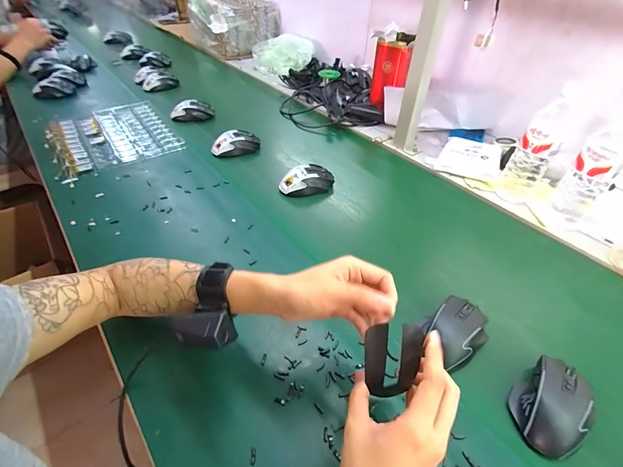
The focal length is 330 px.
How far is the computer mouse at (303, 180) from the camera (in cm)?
68.6
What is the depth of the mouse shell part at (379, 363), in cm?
29.8
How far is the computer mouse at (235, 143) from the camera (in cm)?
79.1
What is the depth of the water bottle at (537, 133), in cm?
61.3
